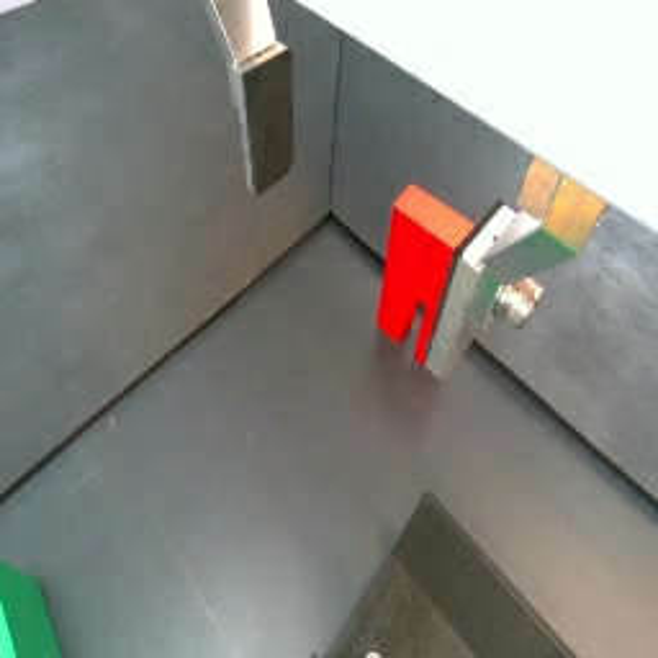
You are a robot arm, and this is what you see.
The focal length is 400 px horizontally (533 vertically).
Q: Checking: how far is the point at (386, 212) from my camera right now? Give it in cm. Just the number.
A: 37.7
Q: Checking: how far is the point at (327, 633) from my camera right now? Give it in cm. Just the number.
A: 24.7
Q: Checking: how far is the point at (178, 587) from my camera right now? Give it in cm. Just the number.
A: 25.8
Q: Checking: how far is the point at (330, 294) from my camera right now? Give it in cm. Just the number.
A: 37.3
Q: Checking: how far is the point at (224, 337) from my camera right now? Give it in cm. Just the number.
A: 34.9
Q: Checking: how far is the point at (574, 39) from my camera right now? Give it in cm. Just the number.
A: 6.1
